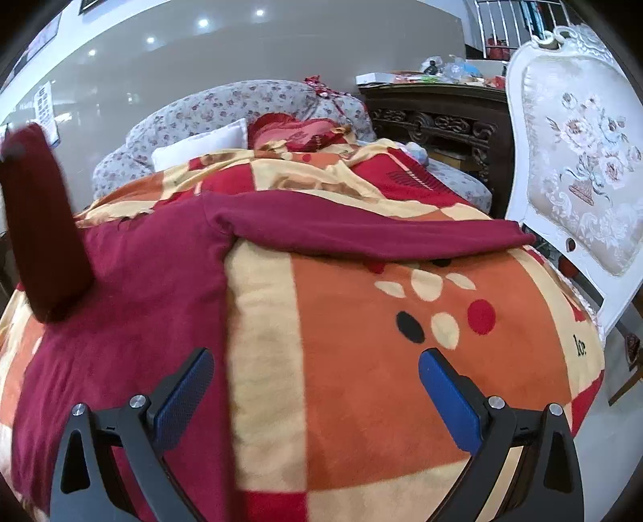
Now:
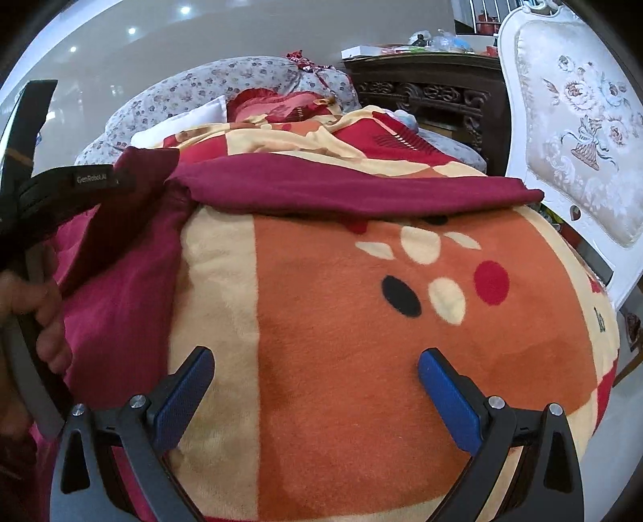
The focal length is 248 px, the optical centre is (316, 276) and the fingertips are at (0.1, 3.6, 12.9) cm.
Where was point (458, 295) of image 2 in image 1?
[454, 327]
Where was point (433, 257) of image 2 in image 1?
[436, 296]
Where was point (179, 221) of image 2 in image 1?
[222, 252]
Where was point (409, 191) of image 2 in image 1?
[420, 237]
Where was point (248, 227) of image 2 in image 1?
[287, 264]
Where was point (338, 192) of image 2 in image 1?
[361, 237]
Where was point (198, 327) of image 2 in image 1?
[250, 346]
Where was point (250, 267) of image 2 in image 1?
[291, 299]
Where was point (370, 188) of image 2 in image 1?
[388, 233]
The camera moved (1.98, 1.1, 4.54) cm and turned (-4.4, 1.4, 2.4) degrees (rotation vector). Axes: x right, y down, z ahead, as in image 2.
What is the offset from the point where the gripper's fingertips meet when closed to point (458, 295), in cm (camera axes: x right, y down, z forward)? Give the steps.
Same point in image 1: (454, 327)
Lens distortion: too large to triangulate
Depth by eye ≈ 14.7 cm
Right of the camera ≈ 9.6 cm
Down from the camera ≈ 1.3 cm
Offset = (right, down, depth) - fingertips = (9.6, 1.3, 14.7) - (0.1, 3.6, 12.9) = (9.5, -2.3, 1.8) cm
Between the fingers? no
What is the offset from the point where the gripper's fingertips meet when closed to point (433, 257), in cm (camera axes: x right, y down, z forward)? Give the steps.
Same point in image 1: (436, 296)
Lens distortion: too large to triangulate
Depth by eye ≈ 16.7 cm
Right of the camera ≈ 8.5 cm
Down from the camera ≈ -1.4 cm
Offset = (right, down, depth) - fingertips = (8.5, -1.4, 16.7) - (0.1, 3.6, 12.9) = (8.4, -5.0, 3.8) cm
Between the fingers? no
